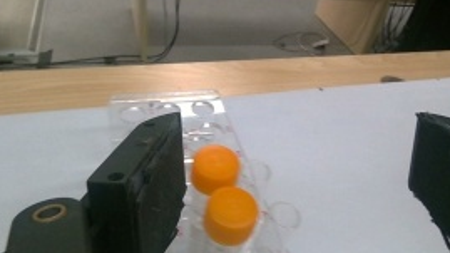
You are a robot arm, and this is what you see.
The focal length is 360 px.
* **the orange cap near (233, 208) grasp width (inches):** 0.7
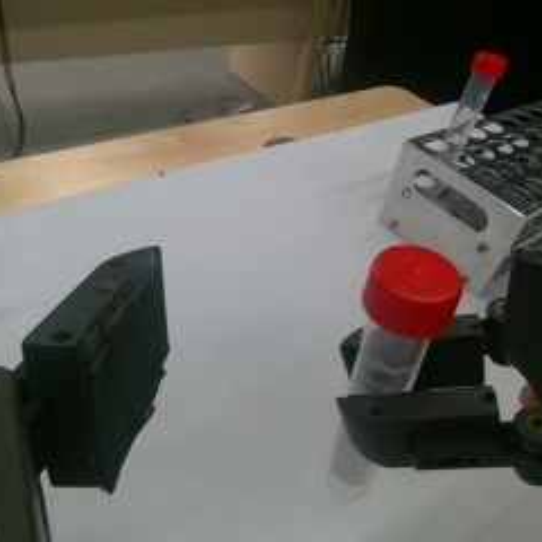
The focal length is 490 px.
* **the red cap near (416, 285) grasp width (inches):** 0.8
